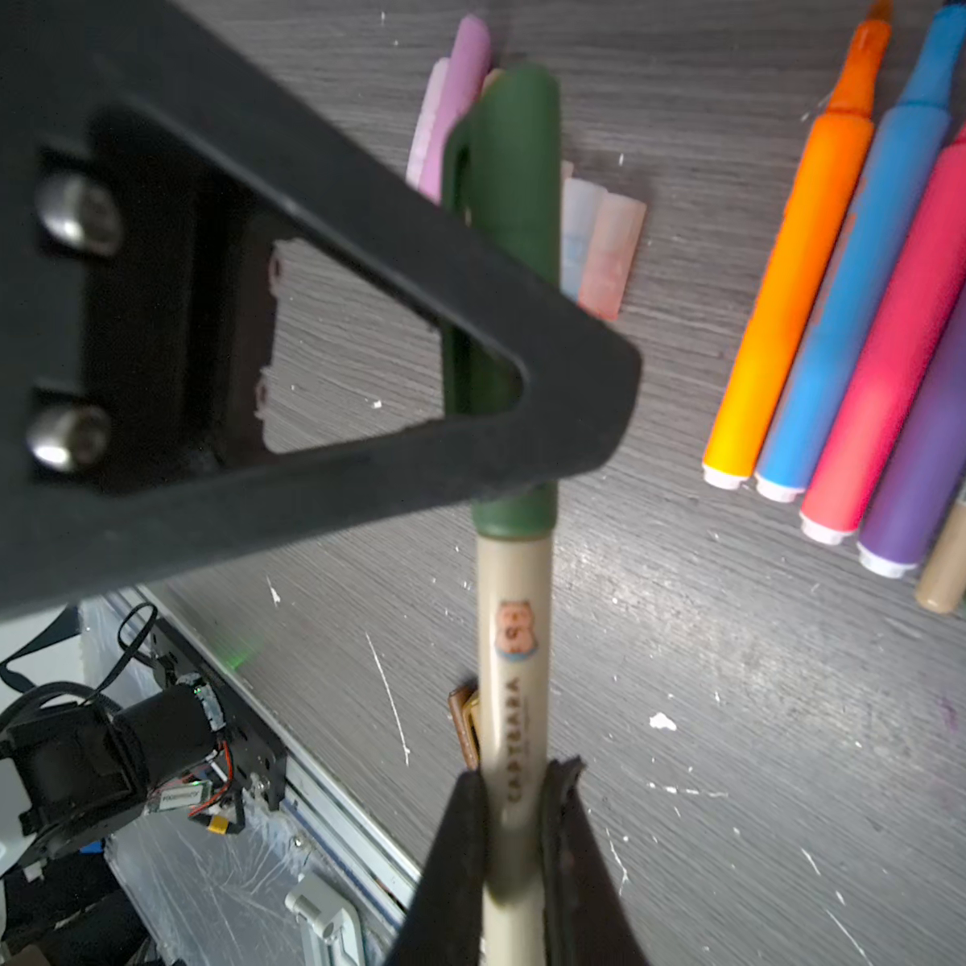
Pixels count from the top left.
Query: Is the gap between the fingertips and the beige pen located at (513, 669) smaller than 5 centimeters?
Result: Yep.
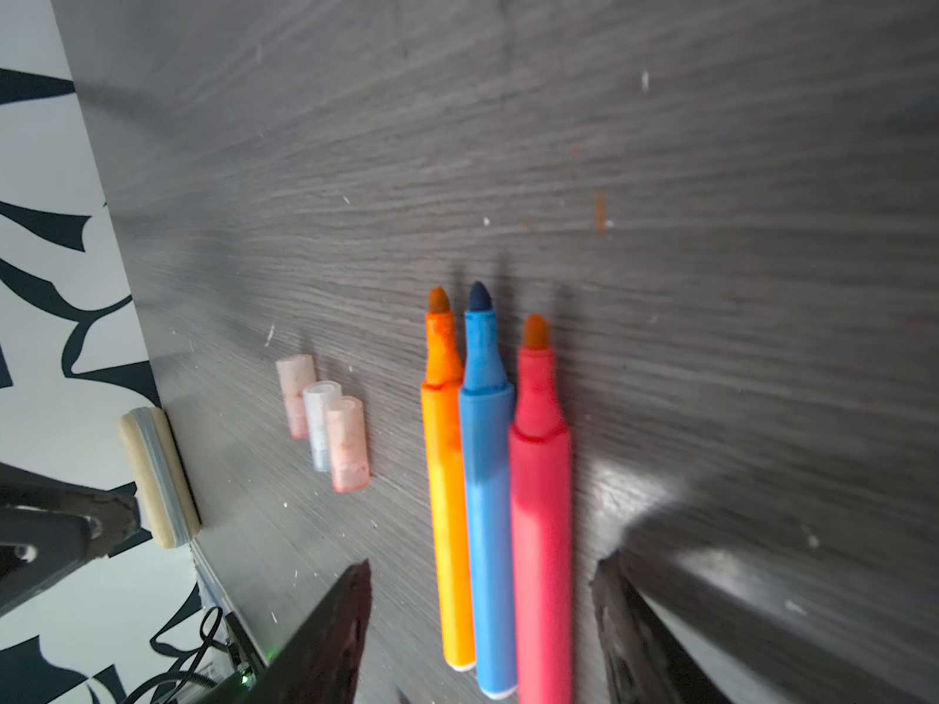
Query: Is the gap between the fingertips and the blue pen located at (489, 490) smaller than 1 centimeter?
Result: Nope.
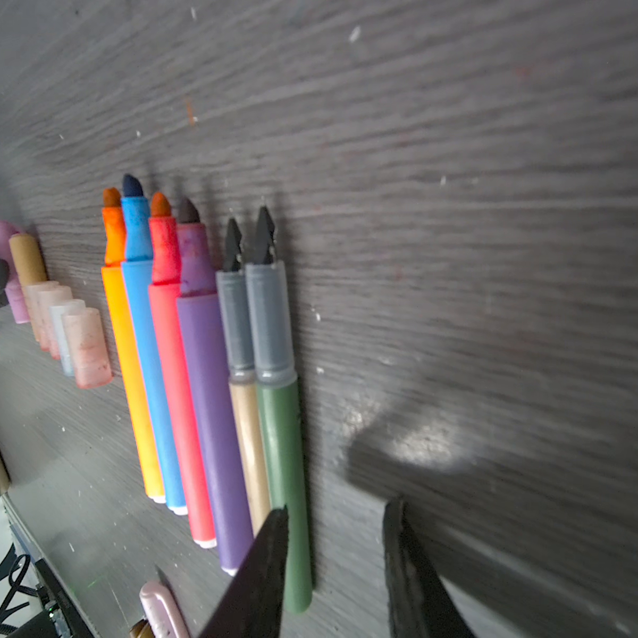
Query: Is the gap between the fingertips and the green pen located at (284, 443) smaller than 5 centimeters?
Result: Yep.
